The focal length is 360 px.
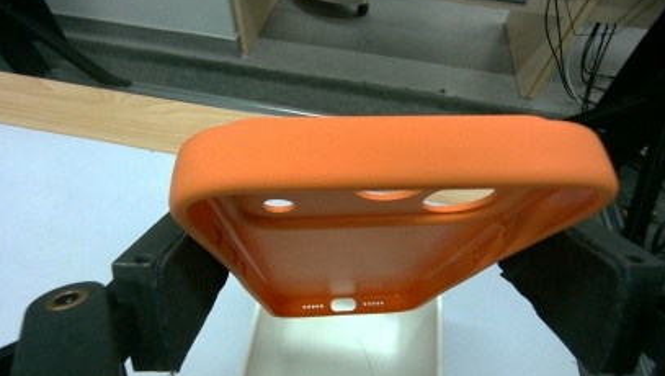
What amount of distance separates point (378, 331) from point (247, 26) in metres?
1.47

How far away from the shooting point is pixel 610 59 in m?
1.47

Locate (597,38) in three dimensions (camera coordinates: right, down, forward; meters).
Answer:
(0.961, -0.543, 1.275)

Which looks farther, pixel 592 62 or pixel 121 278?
pixel 592 62

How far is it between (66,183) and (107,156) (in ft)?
0.14

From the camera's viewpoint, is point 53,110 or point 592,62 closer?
point 53,110

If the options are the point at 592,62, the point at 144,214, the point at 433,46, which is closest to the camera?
the point at 144,214

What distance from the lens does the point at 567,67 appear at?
50.74 inches

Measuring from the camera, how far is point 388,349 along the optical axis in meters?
0.26

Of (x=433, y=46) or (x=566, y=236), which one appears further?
(x=433, y=46)

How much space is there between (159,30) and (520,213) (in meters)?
1.87

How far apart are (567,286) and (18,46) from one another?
1.74 metres

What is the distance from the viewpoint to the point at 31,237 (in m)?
0.30

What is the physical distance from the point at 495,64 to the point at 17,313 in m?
1.70

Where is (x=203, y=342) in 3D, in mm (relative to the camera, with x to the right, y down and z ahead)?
(-95, 114, 261)

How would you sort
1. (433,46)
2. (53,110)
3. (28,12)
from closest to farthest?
(53,110) < (28,12) < (433,46)

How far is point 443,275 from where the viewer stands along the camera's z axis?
122 millimetres

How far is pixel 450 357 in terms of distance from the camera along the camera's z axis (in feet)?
0.85

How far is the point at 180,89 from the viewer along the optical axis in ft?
4.52

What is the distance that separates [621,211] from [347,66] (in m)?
1.10

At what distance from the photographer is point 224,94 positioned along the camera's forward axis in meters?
1.37

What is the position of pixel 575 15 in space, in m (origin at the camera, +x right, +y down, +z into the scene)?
(0.773, -0.548, 1.115)

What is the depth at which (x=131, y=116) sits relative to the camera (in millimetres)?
422
